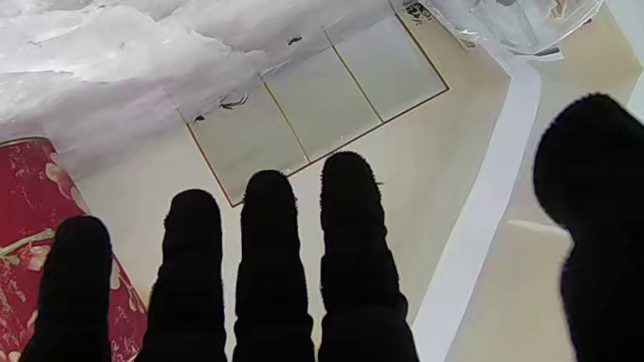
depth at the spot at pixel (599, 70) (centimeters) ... 78.1
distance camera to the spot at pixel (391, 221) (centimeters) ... 59.2
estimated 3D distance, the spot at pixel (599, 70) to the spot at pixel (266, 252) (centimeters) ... 83.9
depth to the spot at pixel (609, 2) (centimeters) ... 79.4
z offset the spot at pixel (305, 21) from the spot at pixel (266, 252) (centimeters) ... 24.6
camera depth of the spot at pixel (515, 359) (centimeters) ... 58.4
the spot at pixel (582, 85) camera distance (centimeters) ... 76.9
